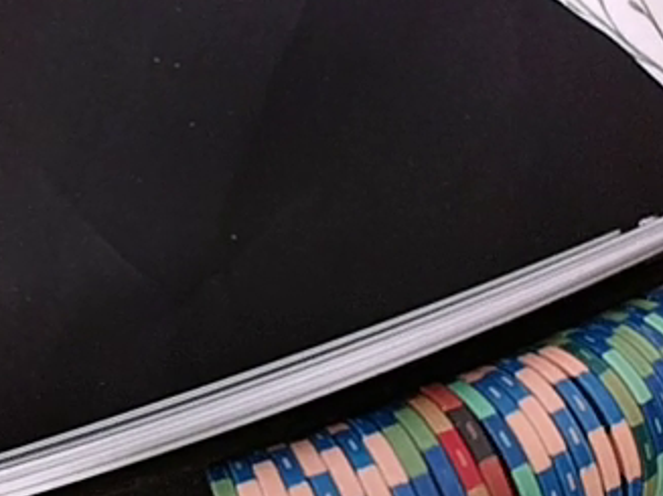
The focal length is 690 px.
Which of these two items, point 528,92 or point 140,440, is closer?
point 140,440

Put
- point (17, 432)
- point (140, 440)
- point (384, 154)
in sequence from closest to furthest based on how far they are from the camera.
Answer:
point (140, 440), point (17, 432), point (384, 154)

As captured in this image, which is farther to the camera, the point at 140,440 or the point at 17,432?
the point at 17,432

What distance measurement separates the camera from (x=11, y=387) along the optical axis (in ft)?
0.40

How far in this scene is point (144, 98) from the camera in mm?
132

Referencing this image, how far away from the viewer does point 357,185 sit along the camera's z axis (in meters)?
0.14

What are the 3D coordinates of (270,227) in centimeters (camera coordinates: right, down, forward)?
(-1.2, -0.4, 13.5)

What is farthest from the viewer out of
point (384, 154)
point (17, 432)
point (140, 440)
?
point (384, 154)

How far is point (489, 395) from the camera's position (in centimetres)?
10.5

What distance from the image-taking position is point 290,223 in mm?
136

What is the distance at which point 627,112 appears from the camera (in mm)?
157

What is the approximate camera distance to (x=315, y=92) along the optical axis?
140 mm

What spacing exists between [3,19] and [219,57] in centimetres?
4.7

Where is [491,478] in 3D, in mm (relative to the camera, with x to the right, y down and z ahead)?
(23, 34, 95)

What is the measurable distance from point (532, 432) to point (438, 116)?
7.3 centimetres

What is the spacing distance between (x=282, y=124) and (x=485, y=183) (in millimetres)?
45

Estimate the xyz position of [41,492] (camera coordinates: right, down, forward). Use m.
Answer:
(-0.043, 0.036, 0.092)

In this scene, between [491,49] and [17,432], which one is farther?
[491,49]

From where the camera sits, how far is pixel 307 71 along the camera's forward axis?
0.14 m

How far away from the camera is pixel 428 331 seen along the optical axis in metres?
0.11

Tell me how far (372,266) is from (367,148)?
0.02 m

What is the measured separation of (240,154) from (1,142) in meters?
0.05

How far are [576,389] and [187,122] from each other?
0.288 ft
